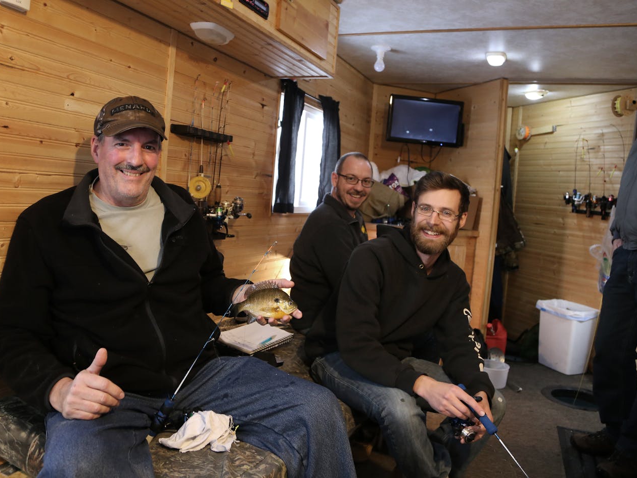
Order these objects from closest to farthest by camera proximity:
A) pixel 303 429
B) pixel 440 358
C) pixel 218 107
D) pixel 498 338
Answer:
pixel 303 429 → pixel 440 358 → pixel 218 107 → pixel 498 338

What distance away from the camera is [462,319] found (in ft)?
6.60

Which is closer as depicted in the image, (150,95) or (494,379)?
(150,95)

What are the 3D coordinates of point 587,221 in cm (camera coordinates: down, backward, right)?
(-17, -463, 261)

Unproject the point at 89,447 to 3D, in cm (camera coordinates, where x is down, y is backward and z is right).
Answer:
(52, -122, -57)

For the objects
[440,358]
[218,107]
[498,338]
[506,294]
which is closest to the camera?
[440,358]

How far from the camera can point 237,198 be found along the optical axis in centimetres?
297

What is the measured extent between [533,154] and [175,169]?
4.09 meters

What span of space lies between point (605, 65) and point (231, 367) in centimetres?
393

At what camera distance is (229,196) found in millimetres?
3129

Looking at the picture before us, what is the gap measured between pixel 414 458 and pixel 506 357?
10.4ft

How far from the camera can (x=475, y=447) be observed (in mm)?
1821

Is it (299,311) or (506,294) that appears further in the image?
(506,294)

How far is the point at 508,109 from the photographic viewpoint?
540 centimetres

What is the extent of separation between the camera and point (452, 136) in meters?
4.81

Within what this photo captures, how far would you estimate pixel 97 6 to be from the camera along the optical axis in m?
2.01

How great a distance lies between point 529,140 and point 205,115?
3.90 metres

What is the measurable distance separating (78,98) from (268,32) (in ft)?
3.05

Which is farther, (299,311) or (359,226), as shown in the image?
(359,226)

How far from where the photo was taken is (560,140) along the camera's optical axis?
4938mm

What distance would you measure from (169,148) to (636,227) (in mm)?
2344

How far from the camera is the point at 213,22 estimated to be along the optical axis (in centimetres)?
226

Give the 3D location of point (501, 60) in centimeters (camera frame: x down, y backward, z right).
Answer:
(-145, -389, 149)
